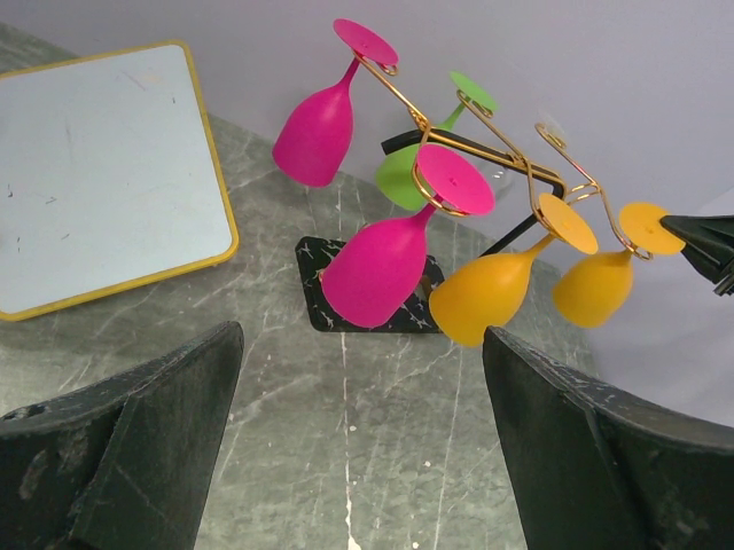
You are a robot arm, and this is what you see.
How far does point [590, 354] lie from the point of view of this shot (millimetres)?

Looks like 924 mm.

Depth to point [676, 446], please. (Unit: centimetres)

It's 6.0 cm away.

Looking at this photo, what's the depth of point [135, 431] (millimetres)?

Maybe 83 mm.

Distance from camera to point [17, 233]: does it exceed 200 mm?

yes

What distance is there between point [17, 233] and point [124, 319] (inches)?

Somewhere around 4.7 in.

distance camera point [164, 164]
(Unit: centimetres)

That's 43.5 cm.

